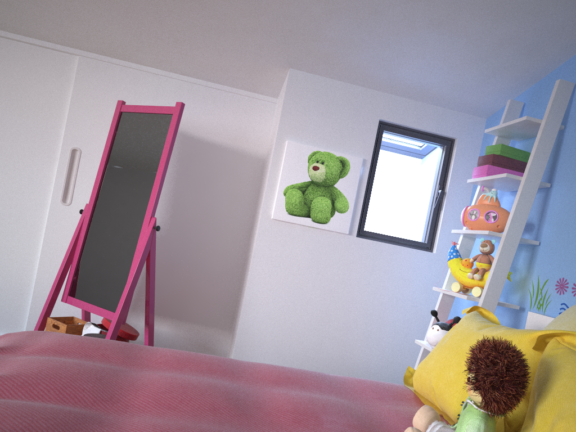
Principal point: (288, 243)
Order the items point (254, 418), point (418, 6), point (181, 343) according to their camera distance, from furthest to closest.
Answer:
point (181, 343)
point (418, 6)
point (254, 418)

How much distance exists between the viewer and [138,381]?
131 centimetres

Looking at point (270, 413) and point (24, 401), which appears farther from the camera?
point (270, 413)

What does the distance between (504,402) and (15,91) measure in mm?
2985

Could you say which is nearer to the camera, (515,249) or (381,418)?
(381,418)

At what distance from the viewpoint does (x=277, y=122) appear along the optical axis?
2.87 metres

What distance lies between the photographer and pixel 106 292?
2521mm

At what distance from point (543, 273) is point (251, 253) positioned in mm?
1504

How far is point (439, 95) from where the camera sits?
9.16 ft

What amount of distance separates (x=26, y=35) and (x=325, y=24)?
1.75m

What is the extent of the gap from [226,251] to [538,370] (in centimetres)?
213

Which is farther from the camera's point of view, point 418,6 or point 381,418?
point 418,6

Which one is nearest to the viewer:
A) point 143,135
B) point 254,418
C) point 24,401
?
point 24,401

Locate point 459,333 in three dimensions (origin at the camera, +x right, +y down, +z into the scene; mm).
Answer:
(556, 291, 1611)

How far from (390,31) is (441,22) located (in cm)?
23

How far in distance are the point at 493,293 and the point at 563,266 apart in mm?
300

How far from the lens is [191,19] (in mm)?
2472

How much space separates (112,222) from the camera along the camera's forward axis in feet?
8.53

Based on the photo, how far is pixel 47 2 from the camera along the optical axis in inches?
99.0

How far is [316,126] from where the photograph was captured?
2.79 meters

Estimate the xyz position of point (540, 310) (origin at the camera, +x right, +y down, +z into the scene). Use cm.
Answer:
(111, 30, 219)

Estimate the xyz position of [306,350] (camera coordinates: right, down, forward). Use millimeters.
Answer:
(107, 607, 2834)

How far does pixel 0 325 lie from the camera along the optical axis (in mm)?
2921
